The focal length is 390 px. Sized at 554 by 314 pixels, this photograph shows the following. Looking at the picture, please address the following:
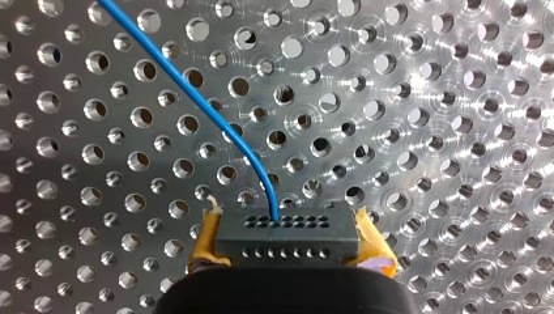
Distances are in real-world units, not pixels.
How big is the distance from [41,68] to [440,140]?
0.580ft

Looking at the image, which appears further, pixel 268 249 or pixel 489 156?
pixel 489 156

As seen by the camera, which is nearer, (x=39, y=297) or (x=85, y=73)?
(x=85, y=73)

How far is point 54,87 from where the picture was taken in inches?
6.68

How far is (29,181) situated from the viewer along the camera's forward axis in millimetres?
180

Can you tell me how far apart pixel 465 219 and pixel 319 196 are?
2.79 inches

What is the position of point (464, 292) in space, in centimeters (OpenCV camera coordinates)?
(9.3, 6.2, 19.8)

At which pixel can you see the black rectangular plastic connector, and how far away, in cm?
(288, 247), 11.6 cm

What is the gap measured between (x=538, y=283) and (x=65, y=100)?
0.788 ft

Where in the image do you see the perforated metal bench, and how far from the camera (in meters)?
(457, 131), 0.177 meters

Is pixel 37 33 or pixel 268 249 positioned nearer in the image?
pixel 268 249

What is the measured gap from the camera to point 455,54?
6.69 inches

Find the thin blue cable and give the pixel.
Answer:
[196, 98]

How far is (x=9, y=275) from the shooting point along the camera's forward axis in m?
0.19

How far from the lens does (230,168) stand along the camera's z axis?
0.18 metres

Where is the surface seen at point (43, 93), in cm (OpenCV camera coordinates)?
(-10.1, -3.2, 17.0)

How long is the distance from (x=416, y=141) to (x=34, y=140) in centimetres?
17.0

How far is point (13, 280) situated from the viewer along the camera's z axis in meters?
0.19

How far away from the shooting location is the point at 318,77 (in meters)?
0.17

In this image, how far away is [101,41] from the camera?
0.542 ft
